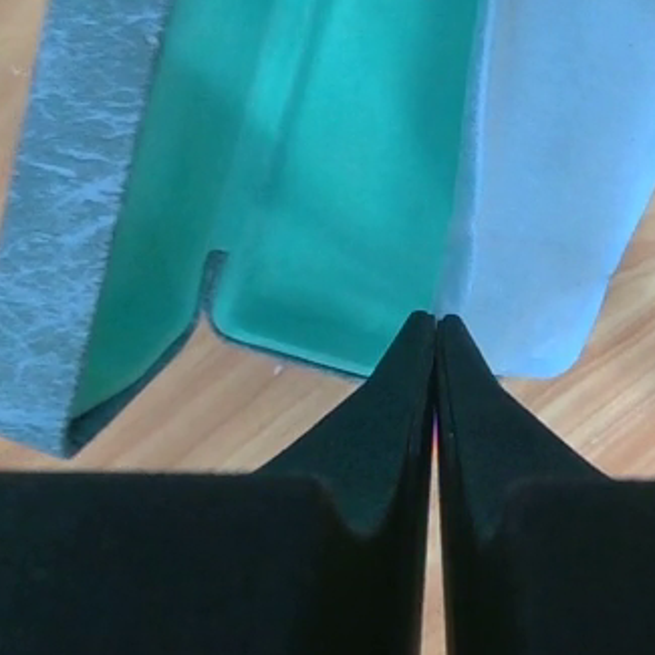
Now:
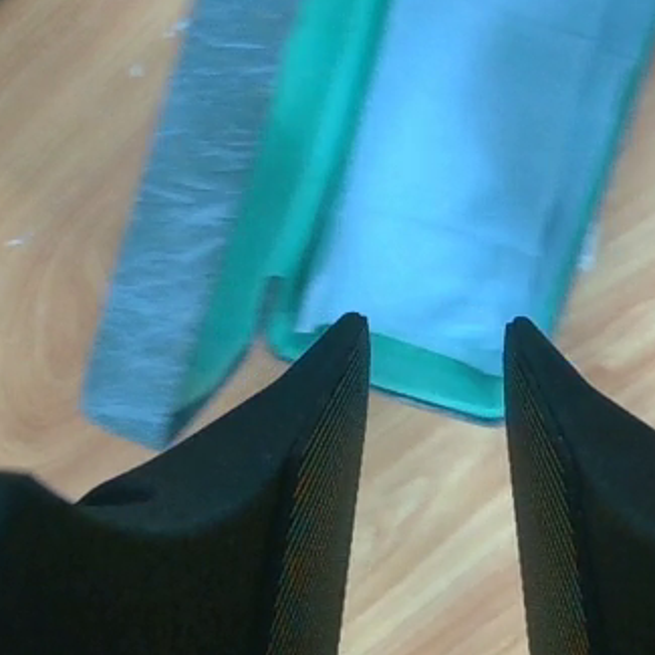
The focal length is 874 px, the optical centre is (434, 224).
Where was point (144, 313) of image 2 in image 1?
[25, 303]
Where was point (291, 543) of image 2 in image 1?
on the gripper
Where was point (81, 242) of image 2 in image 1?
hidden
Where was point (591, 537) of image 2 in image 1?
on the gripper
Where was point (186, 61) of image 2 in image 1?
[57, 8]
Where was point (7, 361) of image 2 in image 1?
out of view
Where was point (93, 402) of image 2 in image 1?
out of view
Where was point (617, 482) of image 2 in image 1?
on the gripper
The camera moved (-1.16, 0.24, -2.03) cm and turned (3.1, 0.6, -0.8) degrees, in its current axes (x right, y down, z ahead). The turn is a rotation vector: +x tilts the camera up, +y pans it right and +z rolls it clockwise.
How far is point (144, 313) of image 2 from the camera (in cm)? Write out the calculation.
Same point in image 1: (25, 303)
Lens distortion: small
With the camera's turn undone = (25, 303) rotated by (-3.1, -0.6, 0.8) degrees = (10, 346)
Shift in x = 10 - 144 = -134 px
Pixels from centre = 10 - 434 = -424 px
Depth = (focal length * move right - pixels from centre * move ahead) / shift = (874 * (-1.16) - (-424) * (-2.03)) / (-134) = (-1013.84 - 860.72) / (-134) = -1874.56 / (-134) = 14.0 cm
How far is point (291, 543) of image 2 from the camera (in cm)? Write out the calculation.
Same point in image 1: it moves with the camera, so can't triangulate
Depth ~ 7.3 cm
